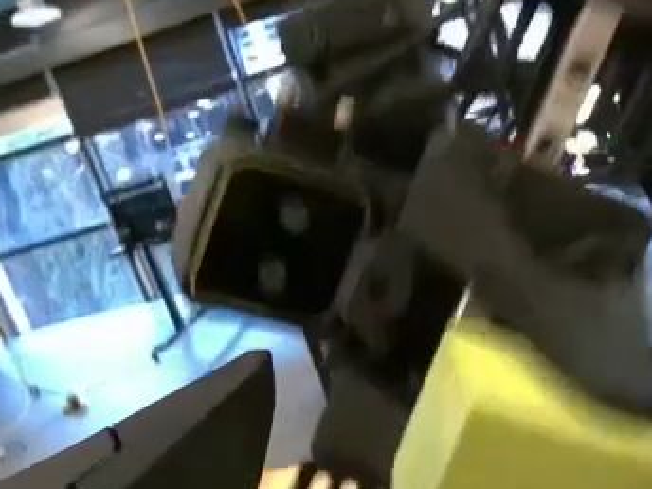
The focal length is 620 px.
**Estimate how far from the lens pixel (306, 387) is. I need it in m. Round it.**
3.18 meters

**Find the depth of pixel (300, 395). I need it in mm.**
3133 millimeters

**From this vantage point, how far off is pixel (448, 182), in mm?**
132 millimeters

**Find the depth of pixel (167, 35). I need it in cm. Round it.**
477 centimeters

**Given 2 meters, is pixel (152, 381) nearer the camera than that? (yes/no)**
No

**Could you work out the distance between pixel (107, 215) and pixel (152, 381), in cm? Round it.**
163 centimeters

